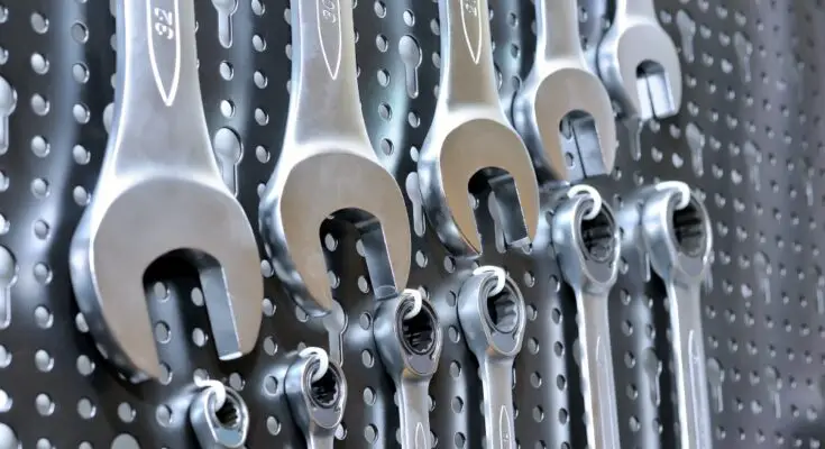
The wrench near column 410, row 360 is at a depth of 0.614 meters.
